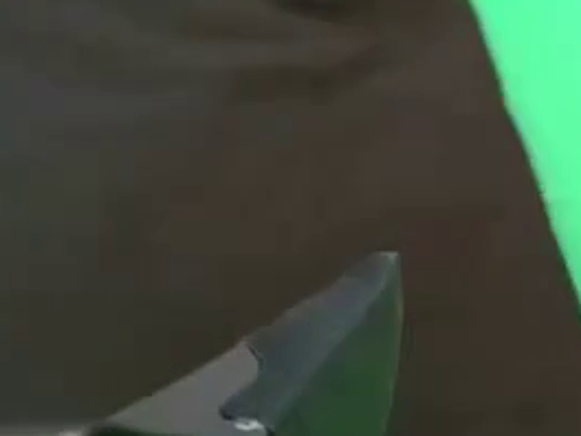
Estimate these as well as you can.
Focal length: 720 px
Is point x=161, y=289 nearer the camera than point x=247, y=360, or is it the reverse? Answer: point x=247, y=360
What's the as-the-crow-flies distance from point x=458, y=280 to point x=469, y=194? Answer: 2.1cm
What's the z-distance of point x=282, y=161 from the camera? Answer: 17.0cm
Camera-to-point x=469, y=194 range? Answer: 16.6cm
